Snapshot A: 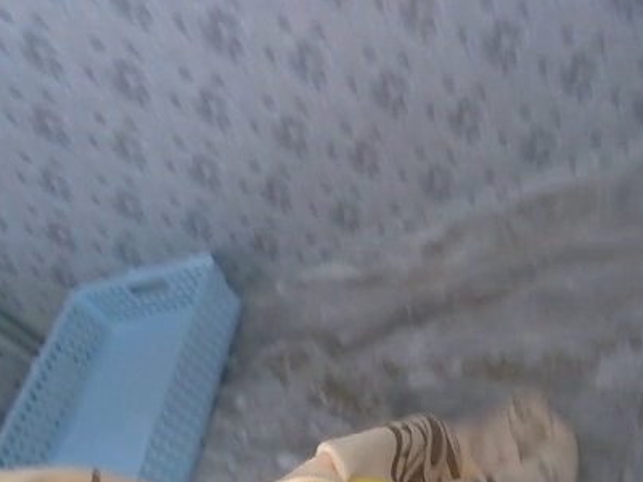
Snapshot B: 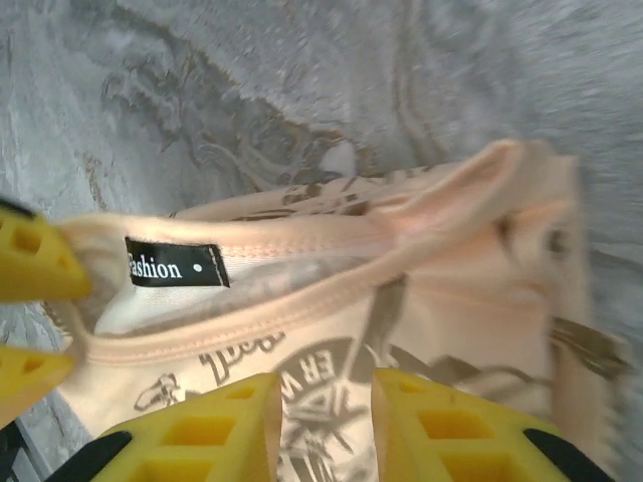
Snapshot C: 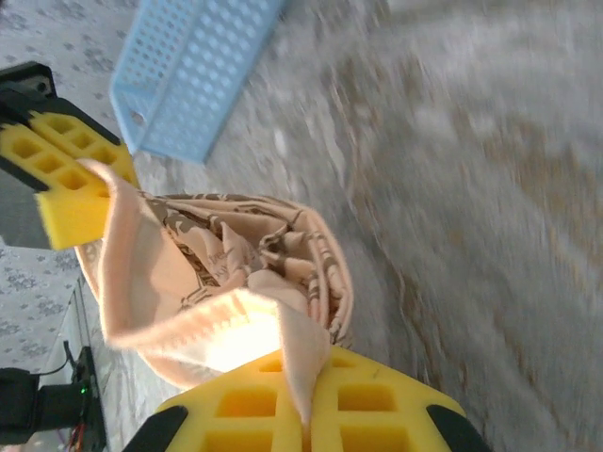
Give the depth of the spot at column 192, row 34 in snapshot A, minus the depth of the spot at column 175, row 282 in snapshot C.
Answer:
482 mm
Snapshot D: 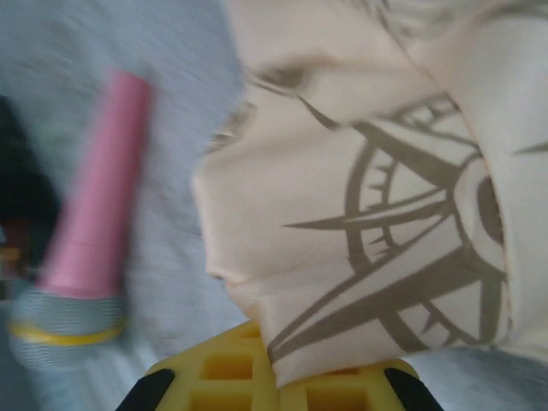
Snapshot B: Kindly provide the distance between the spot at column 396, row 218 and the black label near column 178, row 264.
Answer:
79 mm
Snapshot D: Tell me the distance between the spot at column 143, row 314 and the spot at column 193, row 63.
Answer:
151 mm
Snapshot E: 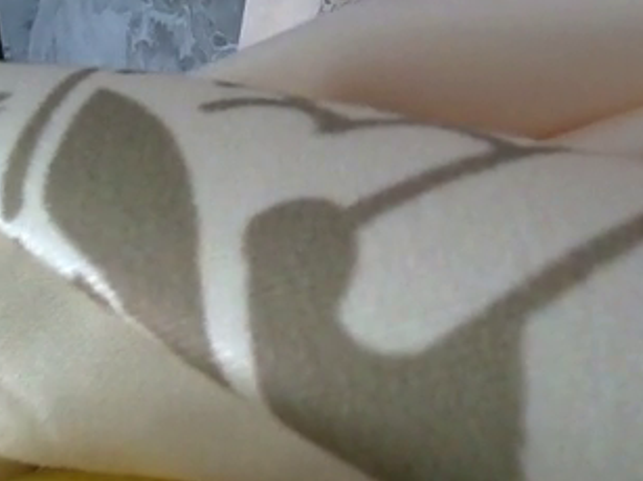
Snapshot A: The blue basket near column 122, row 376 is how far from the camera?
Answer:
816 mm
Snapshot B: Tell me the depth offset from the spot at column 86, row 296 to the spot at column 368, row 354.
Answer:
-37 mm
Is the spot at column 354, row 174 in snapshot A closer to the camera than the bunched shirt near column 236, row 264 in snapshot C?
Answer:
no
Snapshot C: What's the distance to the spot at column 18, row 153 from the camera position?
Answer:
161 mm
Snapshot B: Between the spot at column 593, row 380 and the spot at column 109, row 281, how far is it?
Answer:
181 mm
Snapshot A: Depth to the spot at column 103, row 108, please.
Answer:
678 mm
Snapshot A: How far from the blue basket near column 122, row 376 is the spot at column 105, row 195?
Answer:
238 mm
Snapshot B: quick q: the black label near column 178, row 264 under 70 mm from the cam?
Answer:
no
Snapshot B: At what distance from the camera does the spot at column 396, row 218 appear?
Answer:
136 mm
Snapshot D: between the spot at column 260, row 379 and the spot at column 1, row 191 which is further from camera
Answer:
the spot at column 1, row 191
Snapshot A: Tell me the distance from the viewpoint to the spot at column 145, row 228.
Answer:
799 mm
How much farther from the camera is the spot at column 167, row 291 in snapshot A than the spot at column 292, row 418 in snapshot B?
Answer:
688 mm
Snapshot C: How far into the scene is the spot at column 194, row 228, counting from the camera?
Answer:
136 mm
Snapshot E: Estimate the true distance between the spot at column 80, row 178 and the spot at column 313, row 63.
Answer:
32 mm
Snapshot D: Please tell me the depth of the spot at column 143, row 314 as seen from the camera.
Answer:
204 mm
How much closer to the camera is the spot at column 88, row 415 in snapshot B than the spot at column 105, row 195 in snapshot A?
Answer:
607 mm
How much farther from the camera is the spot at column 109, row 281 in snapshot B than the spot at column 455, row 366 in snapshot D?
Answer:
46 mm
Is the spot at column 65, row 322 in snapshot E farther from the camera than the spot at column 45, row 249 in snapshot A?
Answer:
no
